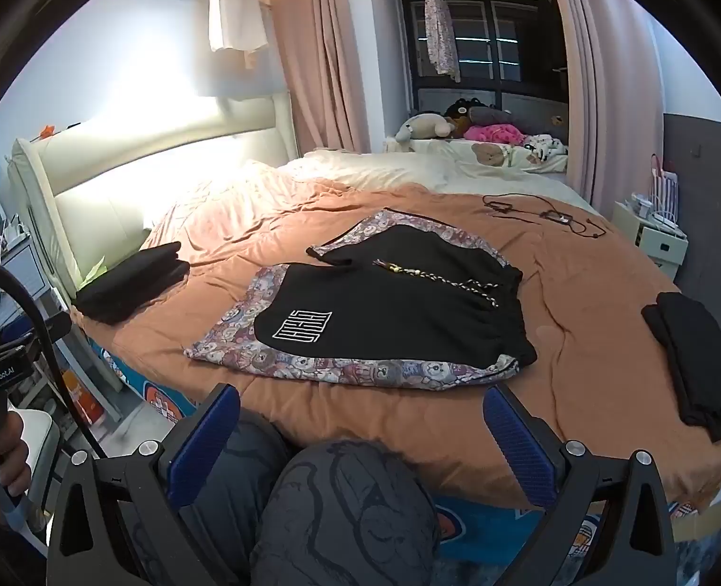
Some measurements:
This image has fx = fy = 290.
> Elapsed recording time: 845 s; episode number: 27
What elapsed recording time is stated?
845 s
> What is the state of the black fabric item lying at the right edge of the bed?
Folded
> Could you estimate how far the braided drawstring at [435, 279] is from the camera? Tell me briefly.
Approximately 40.8 cm.
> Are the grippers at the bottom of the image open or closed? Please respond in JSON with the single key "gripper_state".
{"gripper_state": "open"}
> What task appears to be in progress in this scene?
A person appears to be folding clothes on a bed using grippers.
